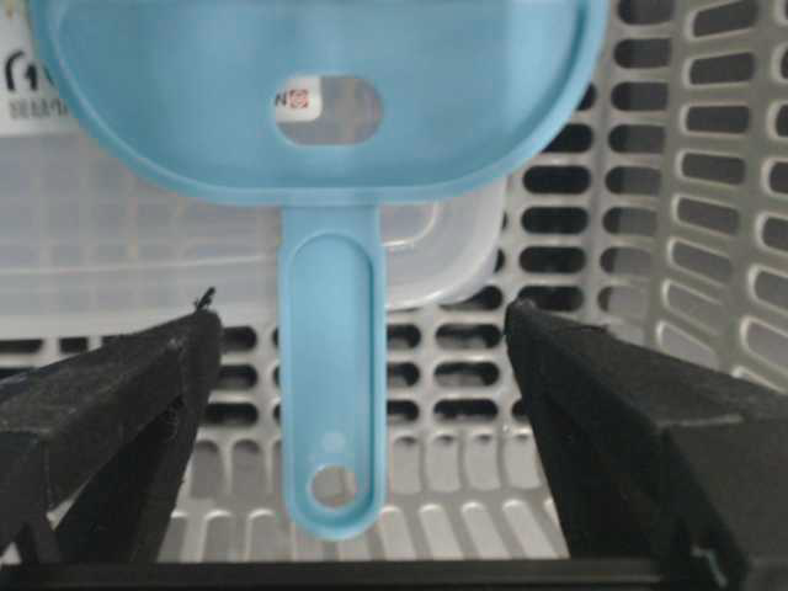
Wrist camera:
### Could you tell me the width of the blue handle seen at [326, 368]?
A) 2.6cm
B) 1.2cm
A

### From this vantage point, how far off is the blue handle seen at [326, 368]?
A) 19.1cm
B) 36.6cm
A

### Give the true size of the blue handle seen at [326, 368] along its longest axis.
A) 16.3cm
B) 8.1cm
B

